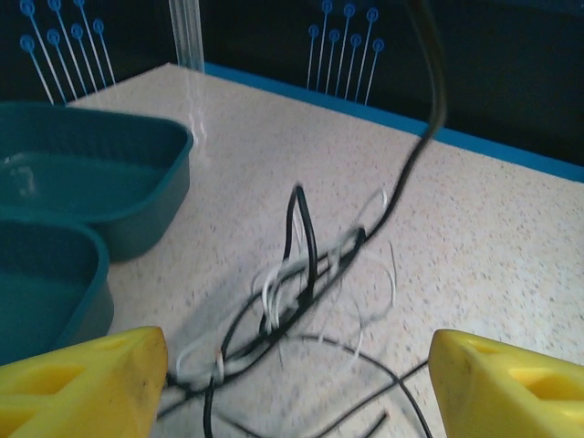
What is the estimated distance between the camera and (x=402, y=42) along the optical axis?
20.50 inches

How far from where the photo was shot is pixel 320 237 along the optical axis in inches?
13.78

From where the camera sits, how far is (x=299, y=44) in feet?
1.961

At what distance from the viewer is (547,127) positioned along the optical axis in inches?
19.50

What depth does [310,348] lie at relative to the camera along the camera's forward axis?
263 millimetres

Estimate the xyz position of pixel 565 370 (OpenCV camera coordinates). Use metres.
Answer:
(0.053, 0.029, 0.068)

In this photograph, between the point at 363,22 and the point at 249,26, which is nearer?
the point at 363,22

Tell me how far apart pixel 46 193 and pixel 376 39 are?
1.600 feet

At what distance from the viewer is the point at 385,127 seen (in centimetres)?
53.2

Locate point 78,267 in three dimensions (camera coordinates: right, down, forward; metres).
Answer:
(-0.164, 0.038, 0.271)

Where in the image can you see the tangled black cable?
[311, 245]

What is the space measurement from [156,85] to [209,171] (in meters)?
0.275

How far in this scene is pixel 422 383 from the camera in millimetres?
248

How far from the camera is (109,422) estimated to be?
68mm

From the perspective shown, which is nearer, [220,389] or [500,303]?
[220,389]

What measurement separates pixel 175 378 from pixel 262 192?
0.702 feet

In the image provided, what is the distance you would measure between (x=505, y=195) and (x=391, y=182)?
137 millimetres

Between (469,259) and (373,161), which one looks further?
(373,161)
